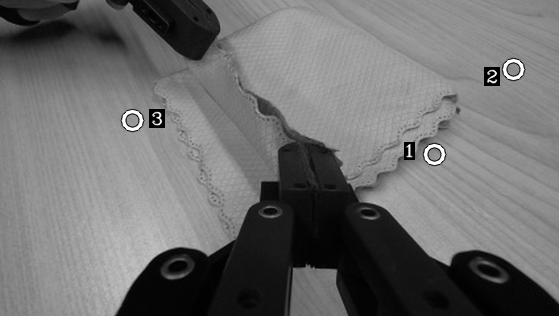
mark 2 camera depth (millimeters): 172
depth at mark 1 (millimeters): 139
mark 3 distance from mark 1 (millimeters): 158
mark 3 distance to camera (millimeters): 157
